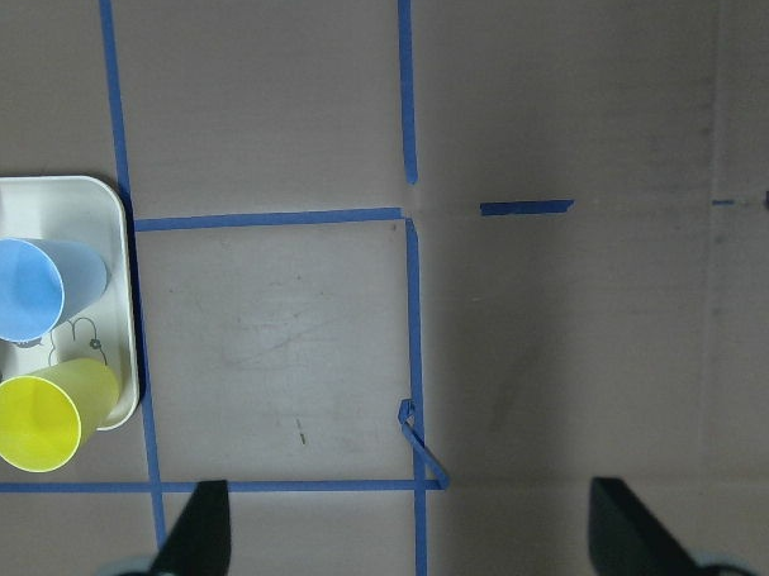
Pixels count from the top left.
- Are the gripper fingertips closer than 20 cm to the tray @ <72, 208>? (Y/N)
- N.
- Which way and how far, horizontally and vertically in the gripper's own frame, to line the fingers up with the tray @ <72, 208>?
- Left 26.1 cm, up 7.8 cm.
